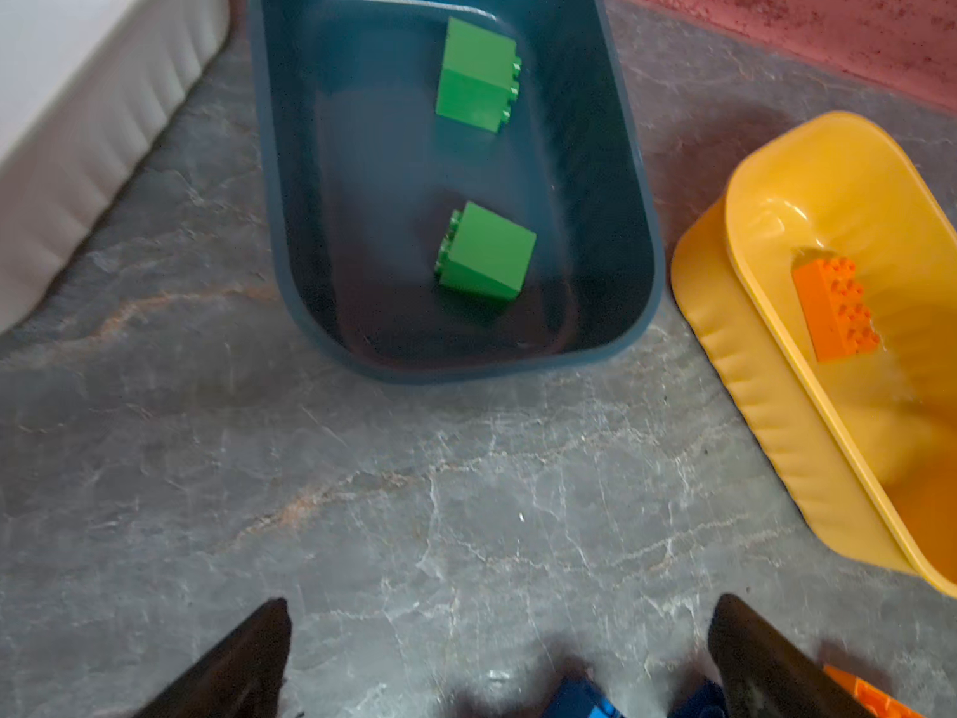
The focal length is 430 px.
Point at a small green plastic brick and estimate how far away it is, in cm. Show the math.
Location: (481, 65)
Endpoints: (441, 70), (517, 82)
Size in pixels = sqrt((517 - 441)^2 + (82 - 70)^2) = 77 px
Physical size: about 4.1 cm
Depth = focal length * physical size / size in pixels = 430 * 4.1 / 77 = 22.9 cm
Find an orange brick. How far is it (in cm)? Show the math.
Location: (828, 289)
Endpoints: (821, 260), (850, 355)
Size in pixels = sqrt((850 - 821)^2 + (355 - 260)^2) = 99 px
Physical size: about 6.2 cm
Depth = focal length * physical size / size in pixels = 430 * 6.2 / 99 = 26.9 cm
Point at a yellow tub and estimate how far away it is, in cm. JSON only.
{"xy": [912, 439], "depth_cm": 30.4}
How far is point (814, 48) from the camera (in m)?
0.385
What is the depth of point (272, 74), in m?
0.168
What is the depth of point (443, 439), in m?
0.221
